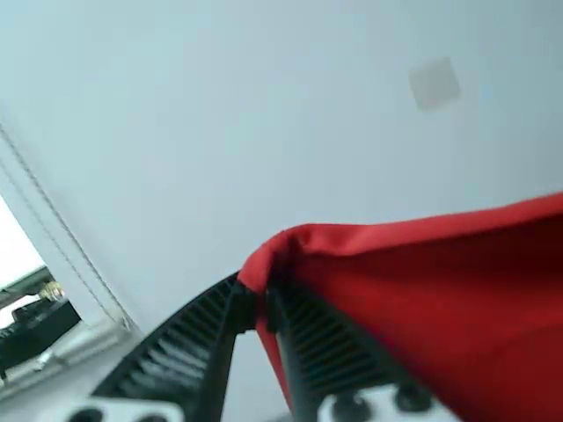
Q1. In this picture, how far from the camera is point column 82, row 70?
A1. 56.5 cm

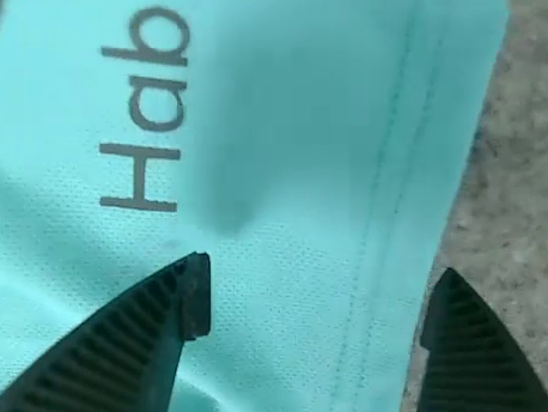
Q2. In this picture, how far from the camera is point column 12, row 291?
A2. 13.3 cm

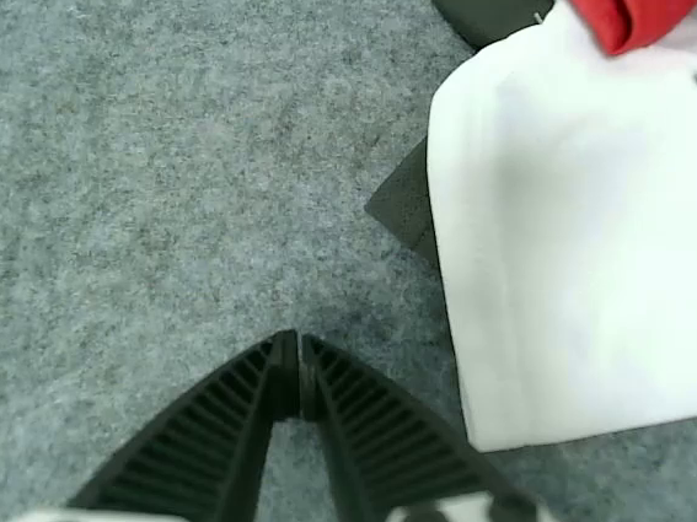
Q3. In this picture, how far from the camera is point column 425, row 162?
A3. 17.5 cm

